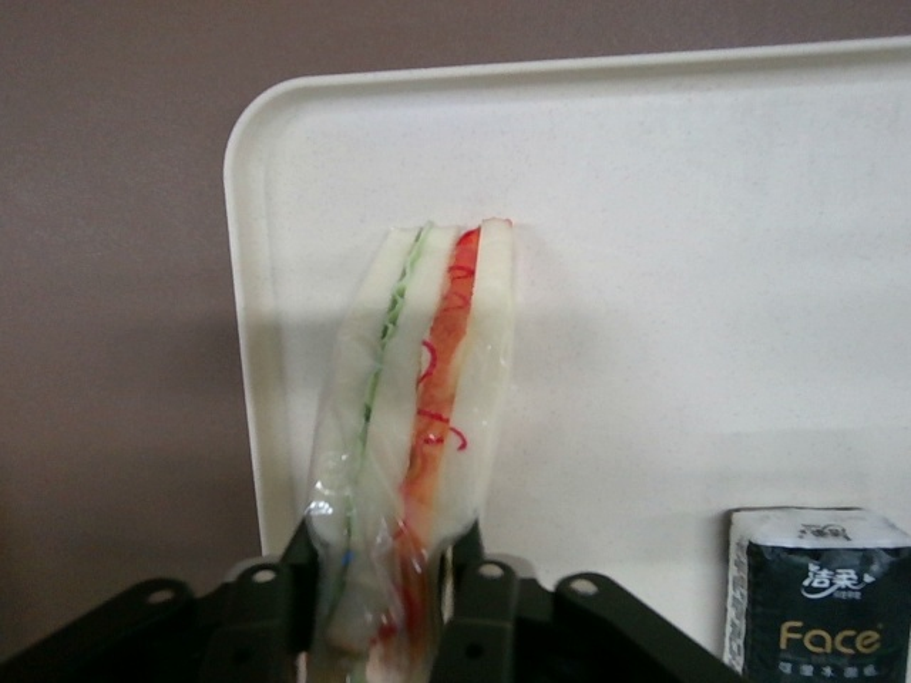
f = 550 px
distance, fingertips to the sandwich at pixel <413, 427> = 0.036 m
